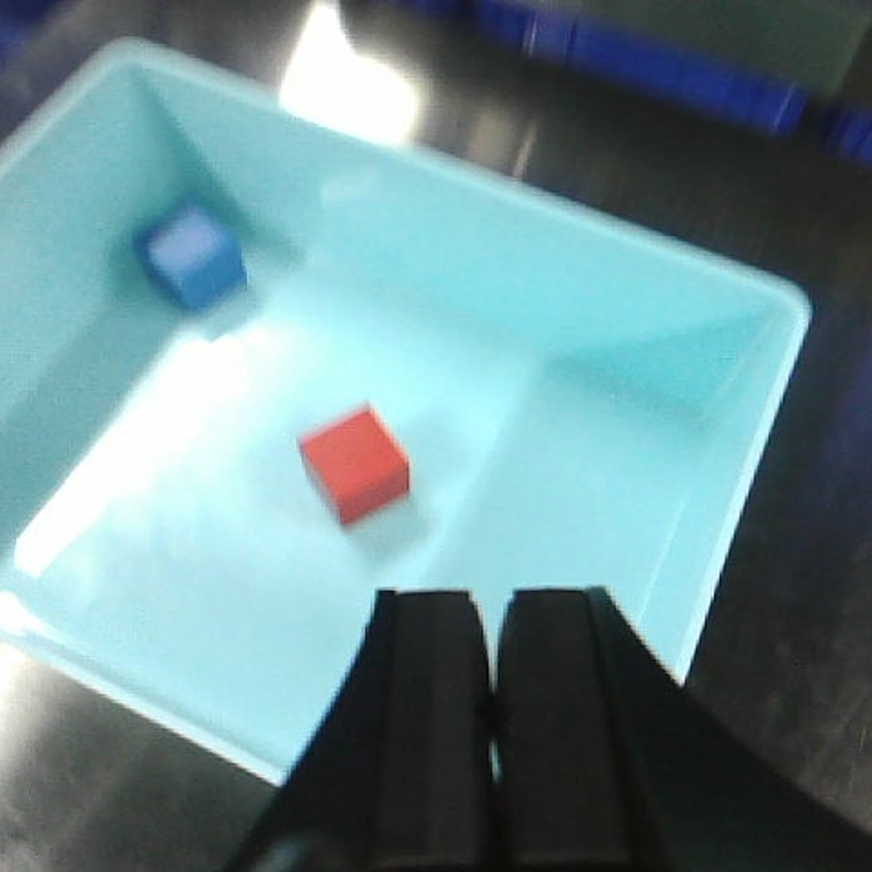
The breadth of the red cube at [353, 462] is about 0.038 m.
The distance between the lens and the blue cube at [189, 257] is 0.430 m.
